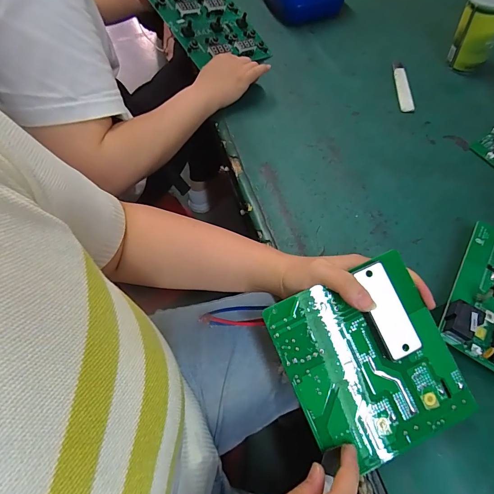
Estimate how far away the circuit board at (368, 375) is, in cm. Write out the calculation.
Endpoints: (311, 287), (395, 457)
Physical size ~ 16.3 cm
Size in pixels = sqrt((395 - 311)**2 + (457 - 287)**2) = 190 px
Focal length ~ 330 px
Distance = focal length * physical size / size in pixels = 330 * 16.3 / 190 = 28.3 cm
